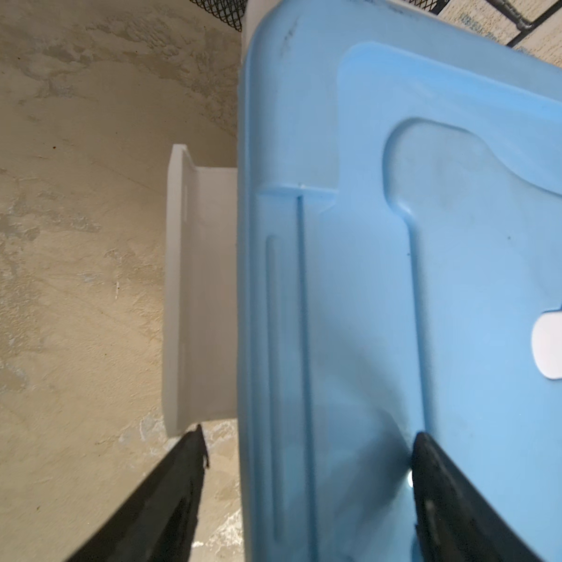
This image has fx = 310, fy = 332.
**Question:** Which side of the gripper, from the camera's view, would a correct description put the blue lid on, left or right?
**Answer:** right

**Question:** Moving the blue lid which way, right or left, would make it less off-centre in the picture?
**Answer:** left

